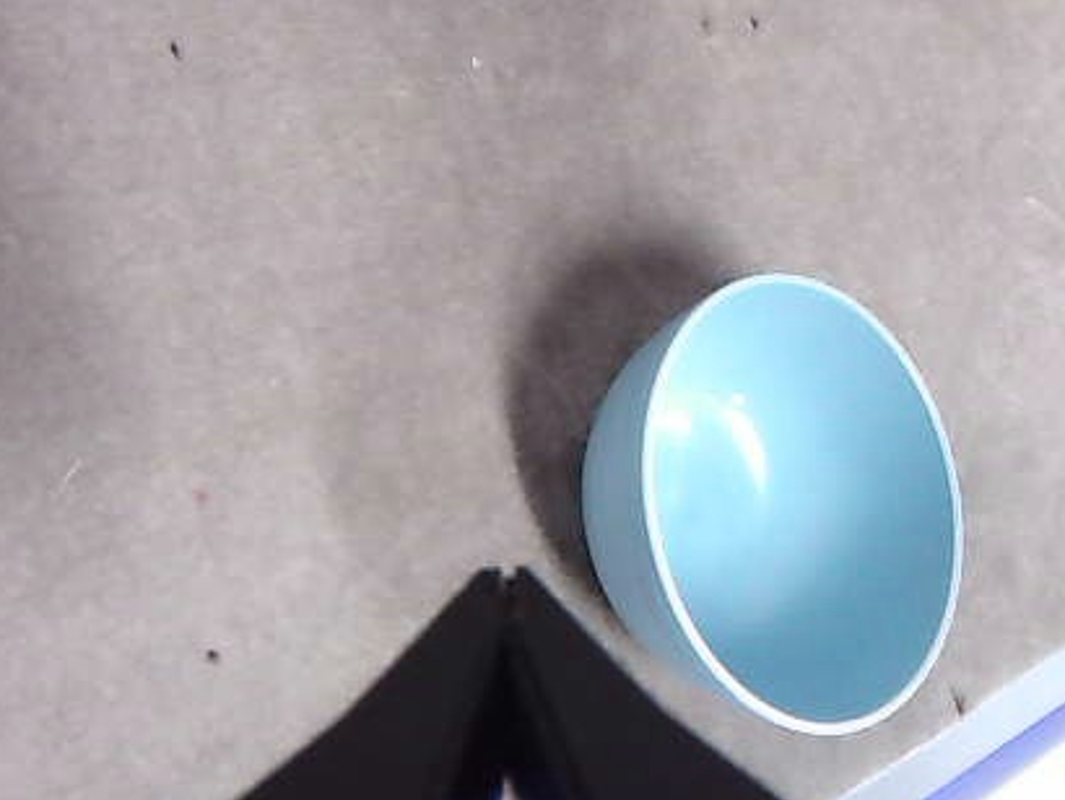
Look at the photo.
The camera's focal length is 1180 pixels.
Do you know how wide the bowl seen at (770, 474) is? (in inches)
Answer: 4.6 inches
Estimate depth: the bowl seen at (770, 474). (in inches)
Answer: 14.4 inches
